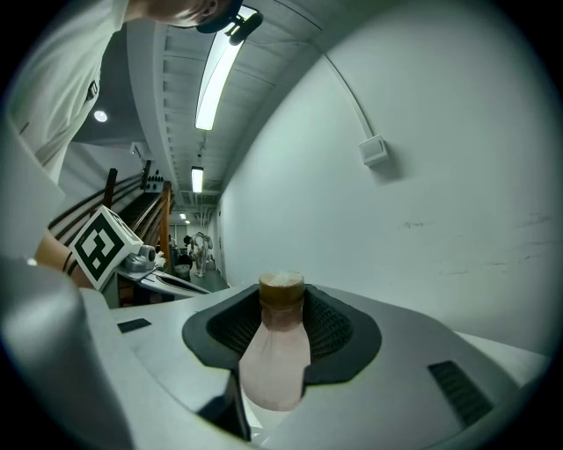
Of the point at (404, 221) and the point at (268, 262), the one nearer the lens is the point at (404, 221).
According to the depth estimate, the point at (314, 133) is 0.64 metres from the camera.
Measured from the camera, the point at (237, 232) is 1.97 metres away.
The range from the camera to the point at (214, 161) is 2.40 metres.
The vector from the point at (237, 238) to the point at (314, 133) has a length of 1.75 metres.
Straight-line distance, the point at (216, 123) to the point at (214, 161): 1.05 metres.
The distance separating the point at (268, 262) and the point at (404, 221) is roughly 0.97 metres.
